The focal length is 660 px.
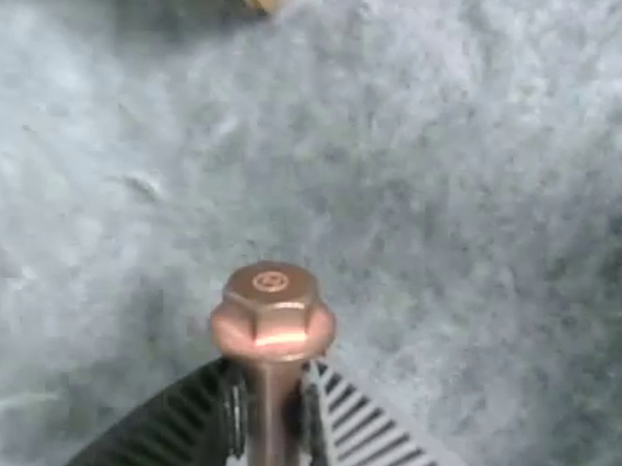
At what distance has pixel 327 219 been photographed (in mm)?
163

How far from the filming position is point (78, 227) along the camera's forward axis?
0.554ft

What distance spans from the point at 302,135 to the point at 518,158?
0.050 m

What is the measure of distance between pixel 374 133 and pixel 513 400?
0.245ft

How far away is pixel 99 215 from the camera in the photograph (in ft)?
0.551

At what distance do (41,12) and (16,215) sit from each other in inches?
2.00

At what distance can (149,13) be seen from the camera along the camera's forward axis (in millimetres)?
159

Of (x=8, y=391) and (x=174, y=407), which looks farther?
(x=8, y=391)

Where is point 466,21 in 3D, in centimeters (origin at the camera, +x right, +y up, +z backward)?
(3.5, 4.7, -15.2)

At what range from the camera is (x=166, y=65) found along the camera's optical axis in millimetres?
160

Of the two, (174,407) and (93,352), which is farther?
(93,352)

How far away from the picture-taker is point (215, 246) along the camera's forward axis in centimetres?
16.7

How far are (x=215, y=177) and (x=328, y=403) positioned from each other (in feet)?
0.243

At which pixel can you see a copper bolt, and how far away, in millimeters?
(269,315), 116 millimeters

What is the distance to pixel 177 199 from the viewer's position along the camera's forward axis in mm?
166

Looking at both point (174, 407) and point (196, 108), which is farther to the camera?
point (196, 108)

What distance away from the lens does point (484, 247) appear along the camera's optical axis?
0.527 feet

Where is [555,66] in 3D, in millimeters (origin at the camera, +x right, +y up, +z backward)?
(54, 37, -153)
